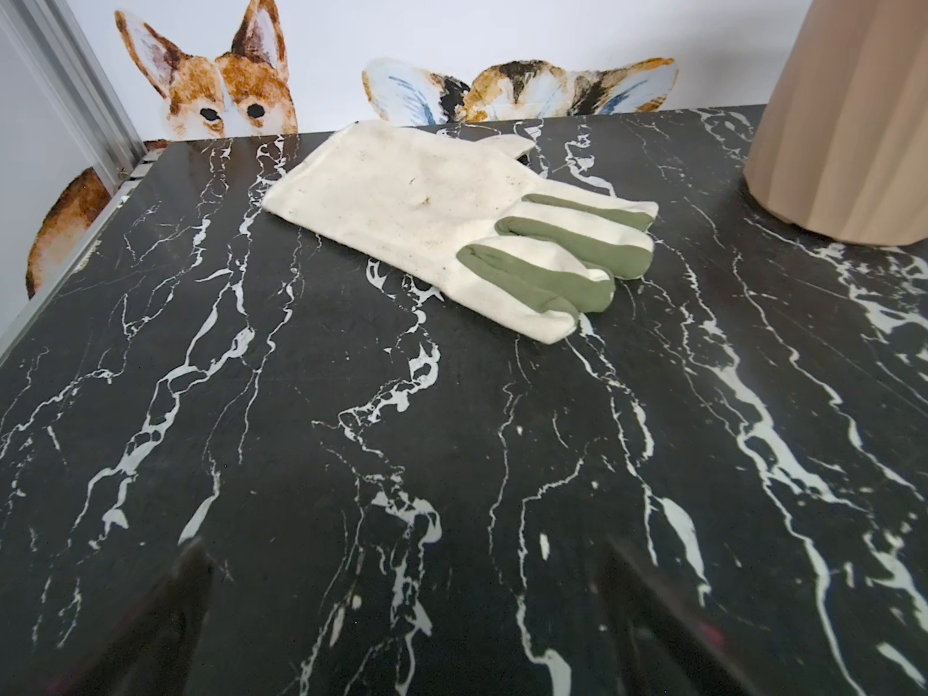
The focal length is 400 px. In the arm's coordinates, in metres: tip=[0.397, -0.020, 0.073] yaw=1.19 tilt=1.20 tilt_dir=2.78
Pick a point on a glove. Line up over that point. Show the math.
Glove: pixel (409, 199)
Where the gripper would land: (421, 613)
Offset right in the image ≈ -0.003 m
Offset up in the image ≈ 0.240 m
Image right, in the arm's axes = (cos(yaw), sin(yaw)) = (cos(1.19), sin(1.19)) = (0.372, 0.928)
Image up, in the arm's axes = (-sin(yaw), cos(yaw)) = (-0.928, 0.372)
Move = offset right · image right + offset up · image up = -0.003 · (0.372, 0.928) + 0.240 · (-0.928, 0.372) = (-0.224, 0.086) m
New position = tip + move = (0.397, -0.020) + (-0.224, 0.086) = (0.173, 0.066) m
Length of the move = √((-0.224)² + 0.086²) = 0.240 m
Lined up before the move (within 0.02 m)? 0.240 ≥ 0.02, so no
